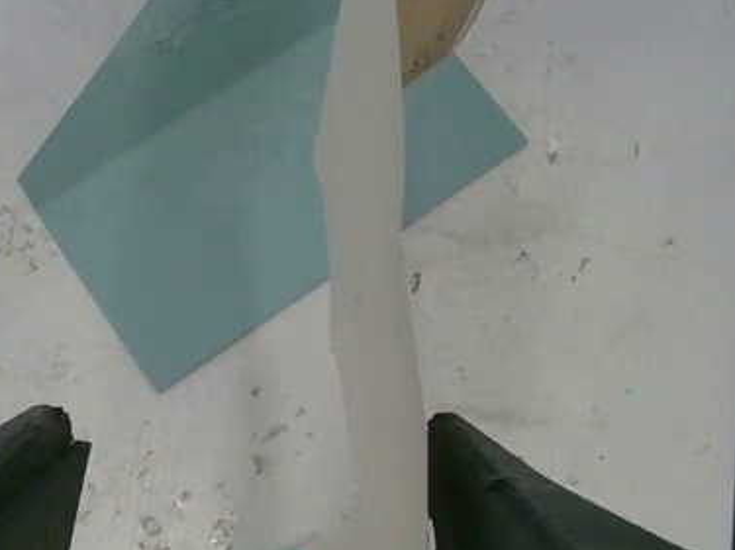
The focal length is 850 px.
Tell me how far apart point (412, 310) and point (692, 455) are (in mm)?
144

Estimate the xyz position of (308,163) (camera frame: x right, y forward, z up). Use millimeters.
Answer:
(-30, 424, 55)

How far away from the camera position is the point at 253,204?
16.31 inches

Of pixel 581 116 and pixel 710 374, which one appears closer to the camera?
pixel 710 374

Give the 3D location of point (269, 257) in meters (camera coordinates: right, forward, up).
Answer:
(-0.048, 0.407, 0.008)

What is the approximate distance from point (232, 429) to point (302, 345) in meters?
0.051

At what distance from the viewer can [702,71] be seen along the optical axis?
46.2cm

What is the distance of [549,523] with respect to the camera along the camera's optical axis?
9.3cm

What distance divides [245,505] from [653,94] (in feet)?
0.951

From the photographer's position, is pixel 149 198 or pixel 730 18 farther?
pixel 730 18

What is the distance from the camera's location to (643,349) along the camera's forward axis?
414mm

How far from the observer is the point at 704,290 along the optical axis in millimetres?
426

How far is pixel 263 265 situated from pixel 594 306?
0.159 metres

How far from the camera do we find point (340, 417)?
389 millimetres

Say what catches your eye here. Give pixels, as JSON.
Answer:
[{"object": "pale sheet", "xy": [371, 443]}]

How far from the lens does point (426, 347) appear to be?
40.3 cm

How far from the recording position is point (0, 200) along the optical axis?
403 mm

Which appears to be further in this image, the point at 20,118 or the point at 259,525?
the point at 20,118
